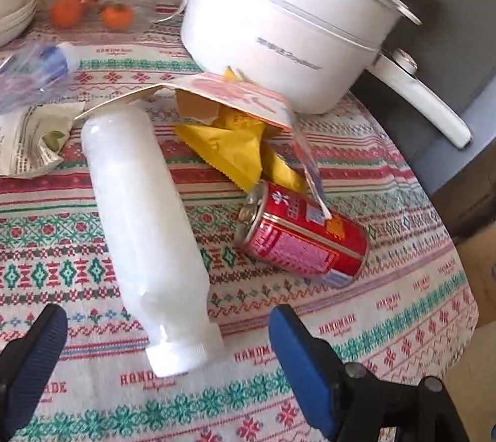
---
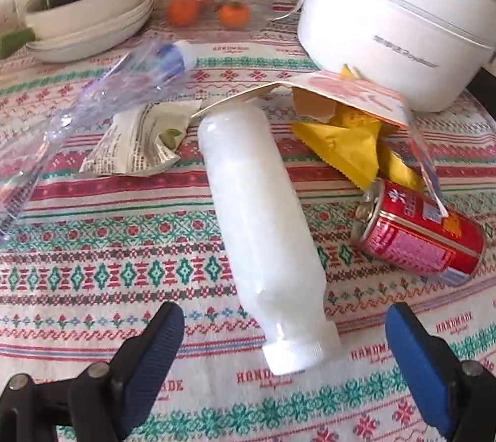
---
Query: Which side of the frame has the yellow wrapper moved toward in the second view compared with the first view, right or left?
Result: right
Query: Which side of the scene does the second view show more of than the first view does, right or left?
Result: left
